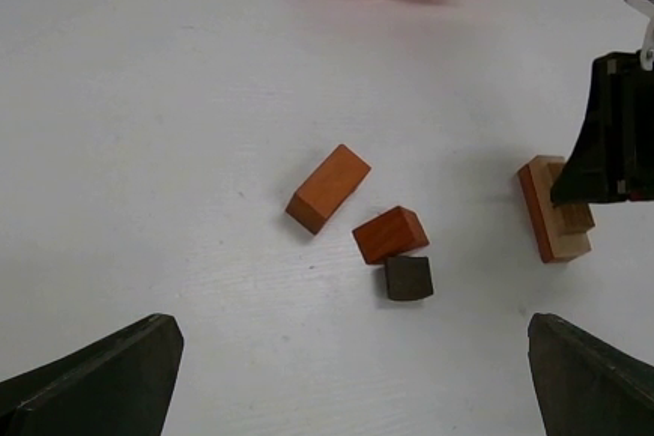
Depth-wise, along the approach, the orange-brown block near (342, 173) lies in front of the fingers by 9 inches.
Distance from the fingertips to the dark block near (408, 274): 11 inches.
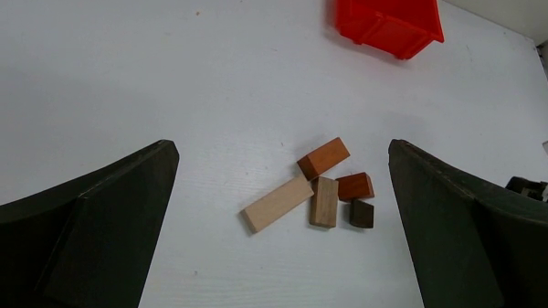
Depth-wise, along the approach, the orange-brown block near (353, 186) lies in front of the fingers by 5 inches.
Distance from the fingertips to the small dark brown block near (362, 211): 13 inches.
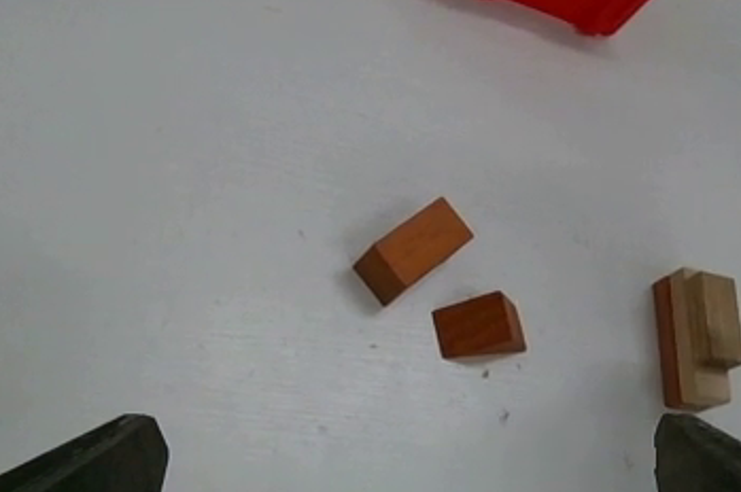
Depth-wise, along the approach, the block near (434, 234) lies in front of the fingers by 10 inches.
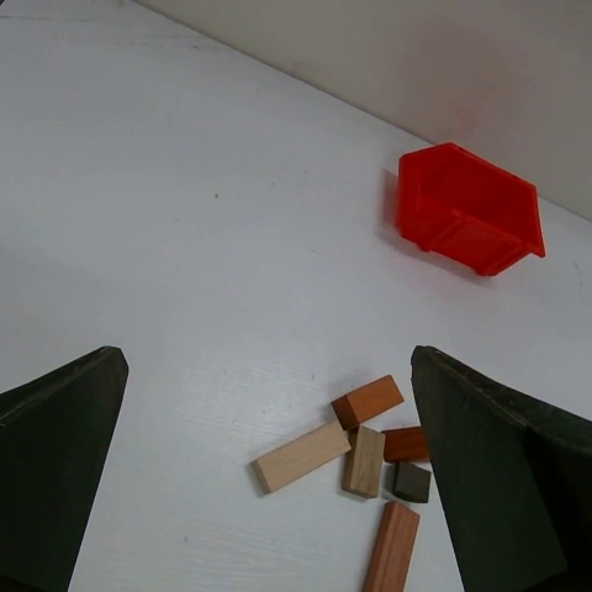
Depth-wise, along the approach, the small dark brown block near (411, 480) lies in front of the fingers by 3 inches.
